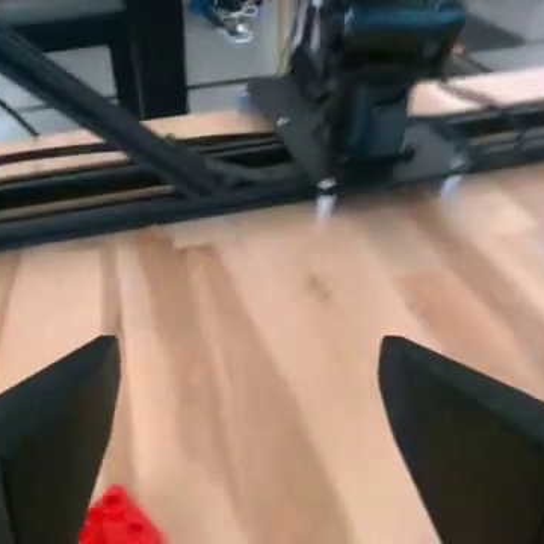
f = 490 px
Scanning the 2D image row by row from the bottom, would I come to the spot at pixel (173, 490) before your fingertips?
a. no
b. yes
b.
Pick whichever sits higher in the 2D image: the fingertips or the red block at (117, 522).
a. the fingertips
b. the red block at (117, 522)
a.
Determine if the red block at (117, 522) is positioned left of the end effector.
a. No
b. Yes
b.
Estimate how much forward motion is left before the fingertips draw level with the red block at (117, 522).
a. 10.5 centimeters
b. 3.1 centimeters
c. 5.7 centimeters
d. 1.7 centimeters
c.
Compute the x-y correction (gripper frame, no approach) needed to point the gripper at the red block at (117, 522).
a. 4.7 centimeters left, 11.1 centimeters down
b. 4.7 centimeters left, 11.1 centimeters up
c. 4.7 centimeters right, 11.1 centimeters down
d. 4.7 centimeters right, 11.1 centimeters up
a.
